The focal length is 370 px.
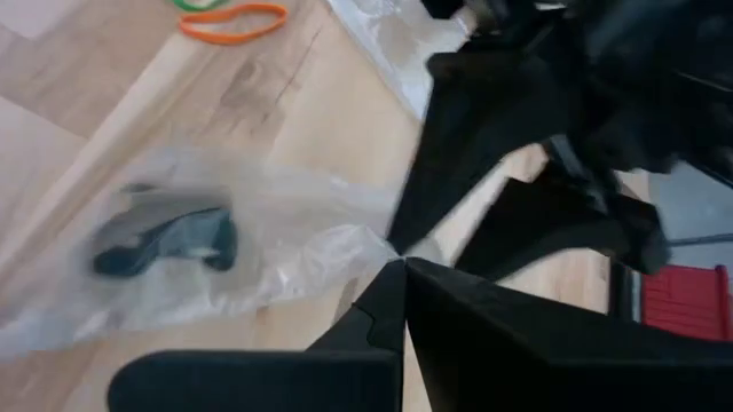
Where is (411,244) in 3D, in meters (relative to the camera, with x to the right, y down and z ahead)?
(0.016, 0.014, 0.137)

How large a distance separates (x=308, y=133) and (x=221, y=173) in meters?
0.072

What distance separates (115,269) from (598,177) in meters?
0.244

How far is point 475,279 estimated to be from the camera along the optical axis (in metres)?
0.084

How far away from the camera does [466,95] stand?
5.53 inches

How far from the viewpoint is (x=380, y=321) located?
0.069 m

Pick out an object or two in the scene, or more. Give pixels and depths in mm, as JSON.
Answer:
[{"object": "bag", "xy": [369, 247], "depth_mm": 284}]

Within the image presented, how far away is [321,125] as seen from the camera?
28.6 cm

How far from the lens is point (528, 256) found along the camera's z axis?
158mm

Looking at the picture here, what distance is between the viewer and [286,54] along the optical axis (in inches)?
11.11

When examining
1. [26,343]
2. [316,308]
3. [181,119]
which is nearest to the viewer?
[26,343]

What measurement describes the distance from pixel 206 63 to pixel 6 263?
0.156 meters

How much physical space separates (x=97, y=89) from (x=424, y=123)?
189 millimetres

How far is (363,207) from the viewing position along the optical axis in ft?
0.956

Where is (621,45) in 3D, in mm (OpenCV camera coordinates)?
(84, -54, 121)

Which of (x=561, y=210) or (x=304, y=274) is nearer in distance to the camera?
(x=561, y=210)

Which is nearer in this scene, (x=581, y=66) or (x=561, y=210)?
(x=581, y=66)

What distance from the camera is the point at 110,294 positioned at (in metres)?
0.193
